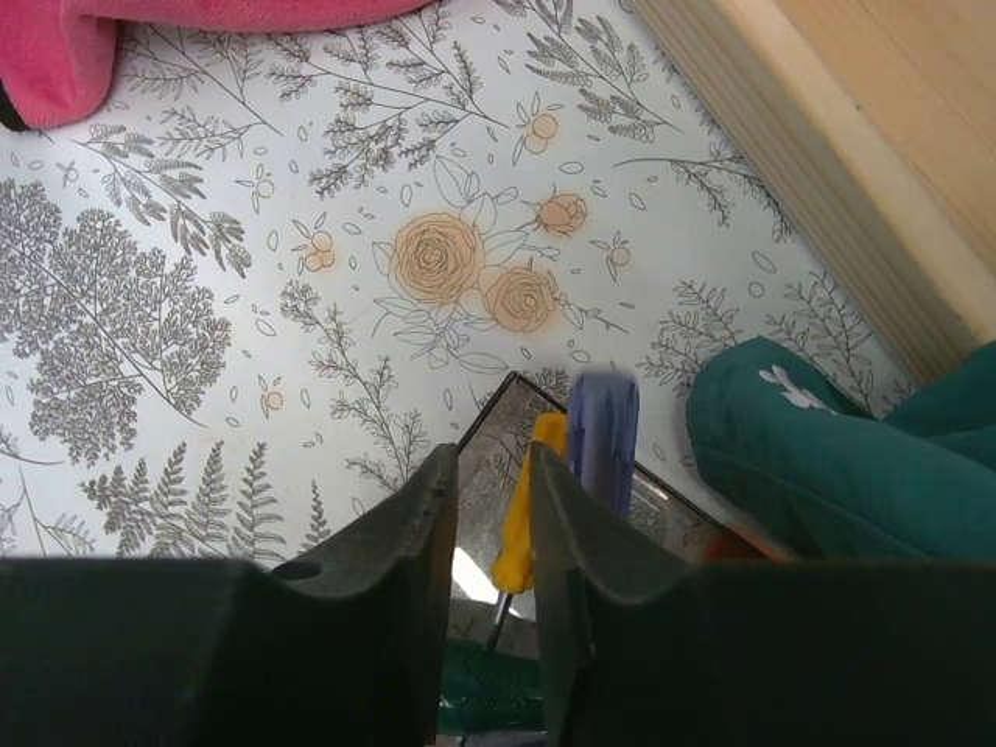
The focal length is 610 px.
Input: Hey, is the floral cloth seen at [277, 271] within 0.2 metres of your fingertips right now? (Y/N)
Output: Y
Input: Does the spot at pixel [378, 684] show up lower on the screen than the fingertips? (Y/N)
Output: Y.
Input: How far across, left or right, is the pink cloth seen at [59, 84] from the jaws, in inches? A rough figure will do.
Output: Approximately 8 inches left.
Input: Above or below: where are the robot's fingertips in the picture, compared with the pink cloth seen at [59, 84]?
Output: The robot's fingertips appear below the pink cloth seen at [59, 84] in the picture.
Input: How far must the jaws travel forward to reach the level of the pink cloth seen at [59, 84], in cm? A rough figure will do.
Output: About 20 centimetres, forward only.
